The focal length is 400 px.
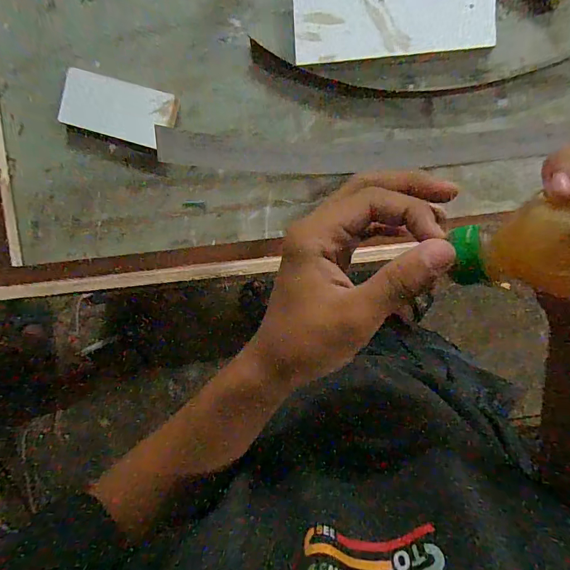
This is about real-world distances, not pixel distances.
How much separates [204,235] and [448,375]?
0.366 meters

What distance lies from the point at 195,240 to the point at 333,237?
0.349 metres

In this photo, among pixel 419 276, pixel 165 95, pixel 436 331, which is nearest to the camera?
pixel 419 276

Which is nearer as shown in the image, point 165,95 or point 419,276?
point 419,276

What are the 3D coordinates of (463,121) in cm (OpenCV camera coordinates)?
(21.6, -19.8, 48.0)

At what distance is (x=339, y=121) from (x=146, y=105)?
0.795 feet

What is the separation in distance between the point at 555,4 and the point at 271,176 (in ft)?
1.229

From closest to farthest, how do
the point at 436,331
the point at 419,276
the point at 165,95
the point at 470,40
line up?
the point at 419,276 → the point at 436,331 → the point at 470,40 → the point at 165,95

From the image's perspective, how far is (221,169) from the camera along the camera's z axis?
509 mm

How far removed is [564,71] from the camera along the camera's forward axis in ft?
1.542

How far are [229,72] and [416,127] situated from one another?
24.5 cm

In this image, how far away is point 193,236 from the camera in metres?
0.529

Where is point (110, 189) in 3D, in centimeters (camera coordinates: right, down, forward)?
(-23.9, -13.1, 54.2)

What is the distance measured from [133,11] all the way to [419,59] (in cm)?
37.2

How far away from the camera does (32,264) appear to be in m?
0.541

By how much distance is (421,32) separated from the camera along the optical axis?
460 mm

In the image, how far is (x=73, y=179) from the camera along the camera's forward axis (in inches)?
21.38

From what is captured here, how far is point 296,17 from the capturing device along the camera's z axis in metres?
0.482

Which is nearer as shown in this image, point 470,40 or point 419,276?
point 419,276

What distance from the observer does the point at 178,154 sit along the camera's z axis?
0.512 metres

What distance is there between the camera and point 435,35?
1.504ft

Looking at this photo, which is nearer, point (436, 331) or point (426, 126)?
point (436, 331)

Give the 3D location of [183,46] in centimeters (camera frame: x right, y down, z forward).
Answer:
(-13.1, -30.9, 51.2)
